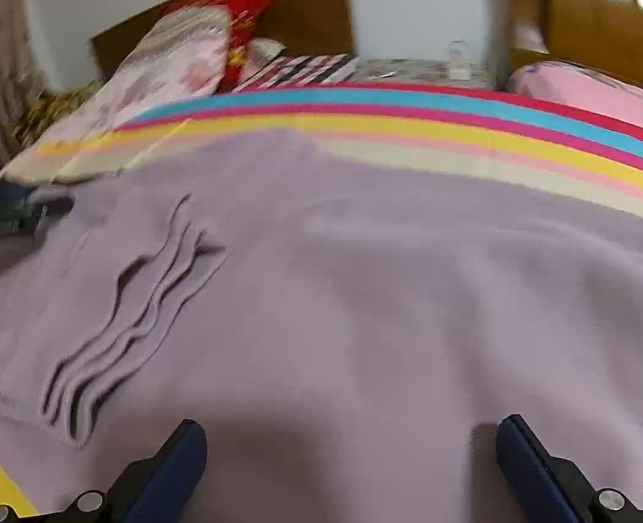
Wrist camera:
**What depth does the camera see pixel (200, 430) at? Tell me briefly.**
Its depth is about 100mm.

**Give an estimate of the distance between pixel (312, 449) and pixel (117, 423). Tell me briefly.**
My estimate is 83mm.

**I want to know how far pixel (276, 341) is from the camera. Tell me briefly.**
I'd say 140mm.

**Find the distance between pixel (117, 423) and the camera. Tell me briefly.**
It's about 125mm away.

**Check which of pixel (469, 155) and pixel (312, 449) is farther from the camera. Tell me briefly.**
Pixel (469, 155) is further away.

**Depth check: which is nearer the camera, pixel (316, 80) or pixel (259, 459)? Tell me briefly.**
Pixel (259, 459) is nearer.

